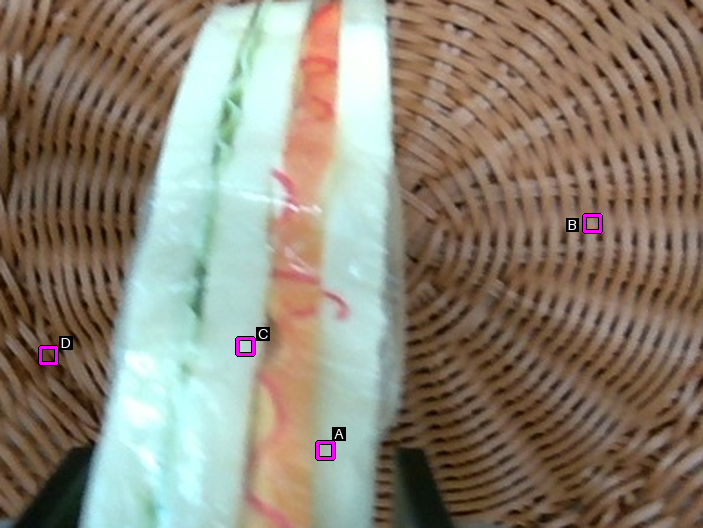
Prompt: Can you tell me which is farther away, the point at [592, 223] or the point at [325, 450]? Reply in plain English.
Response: The point at [592, 223] is further away.

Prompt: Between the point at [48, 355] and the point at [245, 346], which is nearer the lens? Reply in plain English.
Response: the point at [245, 346]

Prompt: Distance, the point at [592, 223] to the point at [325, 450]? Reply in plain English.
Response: I get 118 millimeters.

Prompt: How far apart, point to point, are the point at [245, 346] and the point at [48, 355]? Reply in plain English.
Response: Straight line: 120 millimeters.

